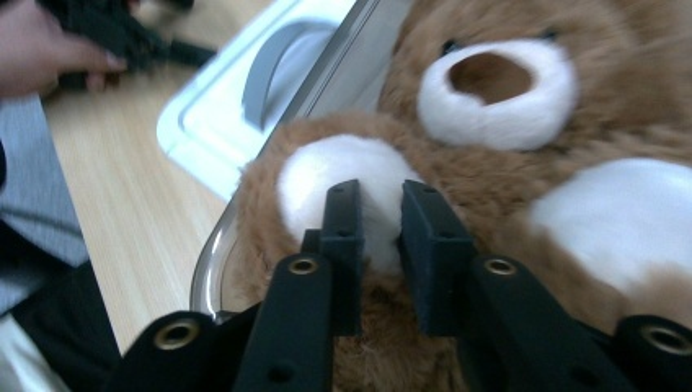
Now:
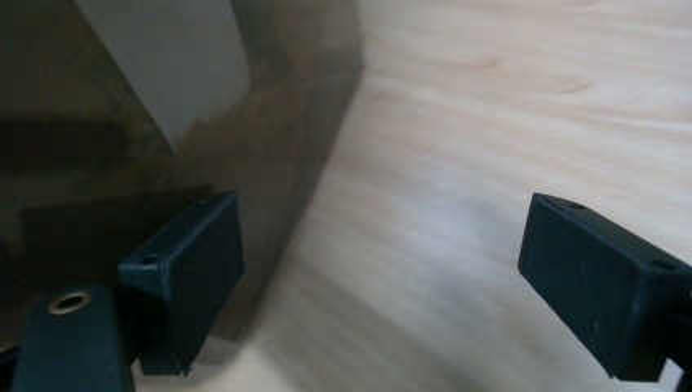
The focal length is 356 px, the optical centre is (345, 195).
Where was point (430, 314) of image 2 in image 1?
out of view
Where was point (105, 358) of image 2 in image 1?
on the gripper
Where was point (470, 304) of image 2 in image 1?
out of view
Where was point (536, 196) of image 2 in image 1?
on the gripper
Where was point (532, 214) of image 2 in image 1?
on the gripper
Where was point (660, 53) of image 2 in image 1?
out of view
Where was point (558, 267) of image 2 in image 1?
on the gripper
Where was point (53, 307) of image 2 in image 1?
on the gripper
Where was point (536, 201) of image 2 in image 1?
on the gripper
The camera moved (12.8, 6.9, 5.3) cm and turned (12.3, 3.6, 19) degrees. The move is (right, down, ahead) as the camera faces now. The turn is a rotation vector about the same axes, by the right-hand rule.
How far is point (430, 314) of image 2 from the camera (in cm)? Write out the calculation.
Same point in image 1: out of view, so can't triangulate
Depth: about 12.5 cm
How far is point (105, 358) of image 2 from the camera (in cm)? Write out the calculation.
Same point in image 1: it moves with the camera, so can't triangulate
Depth: about 5.0 cm
